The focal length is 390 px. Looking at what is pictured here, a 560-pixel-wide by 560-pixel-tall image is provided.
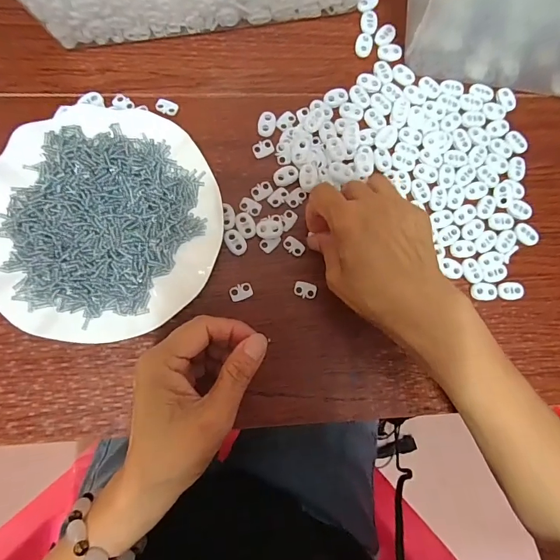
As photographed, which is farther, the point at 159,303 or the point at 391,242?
the point at 159,303

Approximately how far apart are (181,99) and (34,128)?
120mm

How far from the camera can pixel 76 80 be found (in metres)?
0.349

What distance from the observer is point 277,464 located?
46.1cm

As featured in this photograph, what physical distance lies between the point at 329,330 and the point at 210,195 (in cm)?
14.9

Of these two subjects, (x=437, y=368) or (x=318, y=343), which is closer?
(x=437, y=368)

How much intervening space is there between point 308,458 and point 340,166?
1.048 ft

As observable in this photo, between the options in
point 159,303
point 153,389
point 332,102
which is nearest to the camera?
point 153,389

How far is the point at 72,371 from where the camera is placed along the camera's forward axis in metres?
0.316

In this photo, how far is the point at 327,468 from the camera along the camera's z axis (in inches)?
16.99

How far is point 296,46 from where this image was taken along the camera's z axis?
1.221ft

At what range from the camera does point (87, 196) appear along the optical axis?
0.315 m

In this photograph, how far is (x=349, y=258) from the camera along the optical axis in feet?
0.862

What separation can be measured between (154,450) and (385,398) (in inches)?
7.49

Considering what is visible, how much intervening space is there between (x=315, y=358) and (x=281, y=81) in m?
0.252

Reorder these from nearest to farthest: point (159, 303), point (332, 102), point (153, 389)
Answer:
point (153, 389)
point (159, 303)
point (332, 102)

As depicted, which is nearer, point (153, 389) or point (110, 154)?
point (153, 389)

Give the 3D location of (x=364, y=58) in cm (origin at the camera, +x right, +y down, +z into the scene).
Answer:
(7.9, -20.7, 36.8)

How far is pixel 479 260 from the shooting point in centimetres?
34.7

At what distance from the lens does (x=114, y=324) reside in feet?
0.994

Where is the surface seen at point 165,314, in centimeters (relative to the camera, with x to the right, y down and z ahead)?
(-8.9, 2.6, 30.7)

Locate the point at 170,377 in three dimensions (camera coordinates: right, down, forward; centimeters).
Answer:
(-6.7, 5.9, 24.0)

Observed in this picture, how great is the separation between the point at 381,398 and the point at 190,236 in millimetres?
208
